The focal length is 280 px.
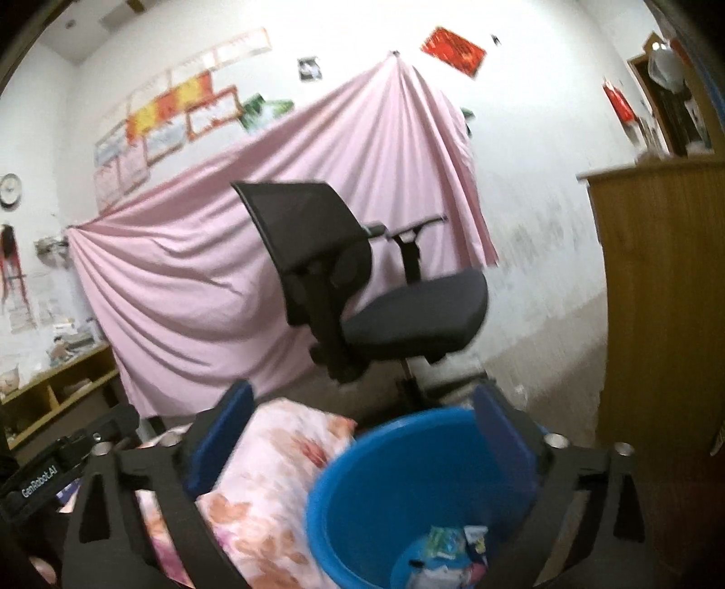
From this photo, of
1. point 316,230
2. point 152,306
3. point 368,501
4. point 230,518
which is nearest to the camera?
point 230,518

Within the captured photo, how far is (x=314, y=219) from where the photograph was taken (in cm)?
80.8

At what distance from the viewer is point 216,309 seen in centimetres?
99.7

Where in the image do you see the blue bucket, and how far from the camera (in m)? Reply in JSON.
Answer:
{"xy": [362, 453], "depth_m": 0.316}

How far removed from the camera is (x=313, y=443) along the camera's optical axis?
0.324m

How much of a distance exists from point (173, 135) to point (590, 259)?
2.322m

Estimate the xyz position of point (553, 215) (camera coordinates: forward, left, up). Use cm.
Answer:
(114.9, -101.2, 45.2)

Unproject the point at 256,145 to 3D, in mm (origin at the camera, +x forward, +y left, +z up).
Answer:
(915, 404, 616)

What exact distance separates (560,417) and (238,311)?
1.240 m

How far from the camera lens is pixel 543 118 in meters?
1.058

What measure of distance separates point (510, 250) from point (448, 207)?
15.48 inches

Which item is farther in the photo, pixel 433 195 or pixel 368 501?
pixel 433 195

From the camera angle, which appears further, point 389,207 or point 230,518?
point 389,207

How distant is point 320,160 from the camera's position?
0.990 metres

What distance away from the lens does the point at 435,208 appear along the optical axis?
105.5 cm

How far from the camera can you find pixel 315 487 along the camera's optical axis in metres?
0.256

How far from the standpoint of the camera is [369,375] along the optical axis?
3.790 feet

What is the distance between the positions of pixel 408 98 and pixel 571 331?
135.2 centimetres
